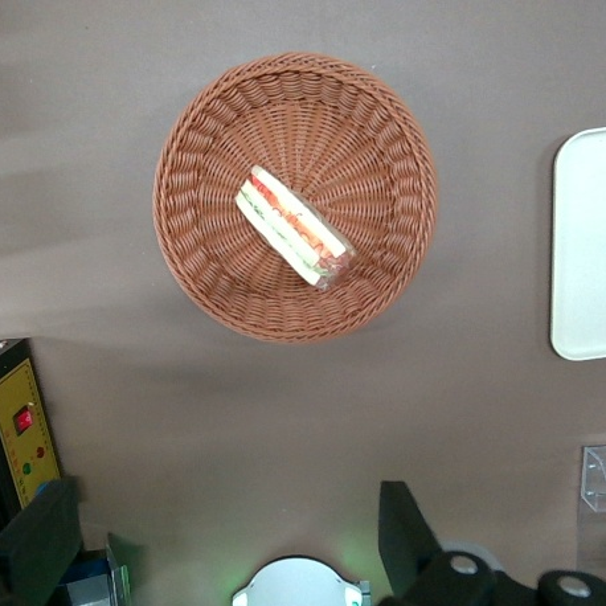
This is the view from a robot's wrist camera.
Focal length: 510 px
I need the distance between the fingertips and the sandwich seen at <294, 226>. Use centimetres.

37

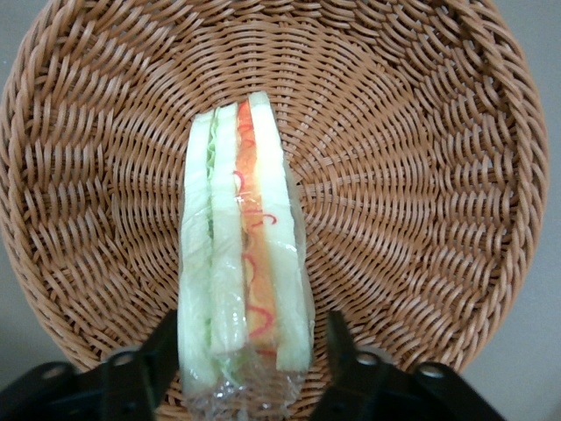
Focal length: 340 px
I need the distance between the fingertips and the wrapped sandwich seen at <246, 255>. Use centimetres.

5

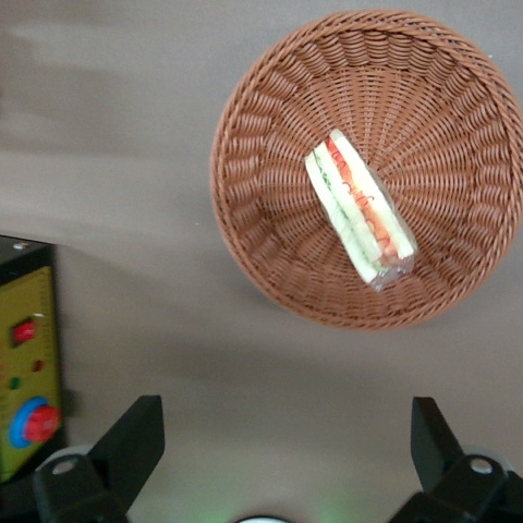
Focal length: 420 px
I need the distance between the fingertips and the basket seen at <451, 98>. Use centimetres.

34

